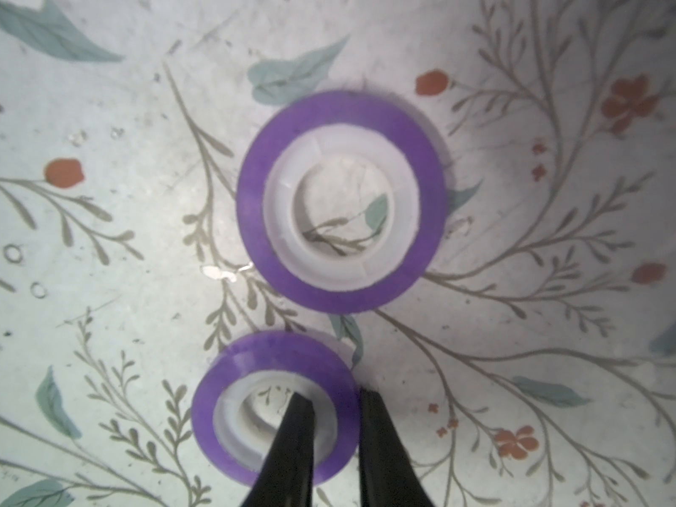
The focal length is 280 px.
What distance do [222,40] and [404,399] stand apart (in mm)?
114

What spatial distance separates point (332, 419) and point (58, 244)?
98 mm

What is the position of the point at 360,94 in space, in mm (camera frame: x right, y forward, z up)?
(6, 72, 38)

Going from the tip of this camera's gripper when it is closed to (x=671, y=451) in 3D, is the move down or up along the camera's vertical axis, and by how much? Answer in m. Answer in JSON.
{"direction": "down", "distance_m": 0.019}

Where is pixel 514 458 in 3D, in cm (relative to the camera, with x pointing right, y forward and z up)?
(6.6, 10.7, -7.1)

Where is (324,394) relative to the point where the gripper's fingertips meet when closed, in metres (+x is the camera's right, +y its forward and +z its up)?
(-0.004, -0.005, 0.007)

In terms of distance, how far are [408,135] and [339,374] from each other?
6.8 centimetres

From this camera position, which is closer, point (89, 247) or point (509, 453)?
point (89, 247)

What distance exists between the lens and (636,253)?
3.34 inches

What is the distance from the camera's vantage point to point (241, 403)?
9.6 centimetres

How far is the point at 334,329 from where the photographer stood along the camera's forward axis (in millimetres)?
92

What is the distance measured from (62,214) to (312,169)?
2.92 inches

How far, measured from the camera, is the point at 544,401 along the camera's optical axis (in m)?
0.100

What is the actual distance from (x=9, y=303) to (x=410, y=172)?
0.129m

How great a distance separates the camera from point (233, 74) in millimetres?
71

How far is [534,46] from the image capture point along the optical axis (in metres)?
0.070

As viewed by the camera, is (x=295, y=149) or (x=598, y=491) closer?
(x=295, y=149)

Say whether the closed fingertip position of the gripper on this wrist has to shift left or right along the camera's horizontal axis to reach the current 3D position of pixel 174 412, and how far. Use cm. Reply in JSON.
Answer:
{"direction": "left", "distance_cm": 5.8}

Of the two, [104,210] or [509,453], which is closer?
[104,210]

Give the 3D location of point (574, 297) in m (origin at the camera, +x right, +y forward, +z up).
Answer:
(0.074, 0.089, -0.013)

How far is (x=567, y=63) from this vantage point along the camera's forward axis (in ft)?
0.232

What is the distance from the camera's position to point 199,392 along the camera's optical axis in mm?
95

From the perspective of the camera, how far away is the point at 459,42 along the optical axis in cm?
6.9

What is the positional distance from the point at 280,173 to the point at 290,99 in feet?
0.059

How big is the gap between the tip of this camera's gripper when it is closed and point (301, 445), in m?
0.024
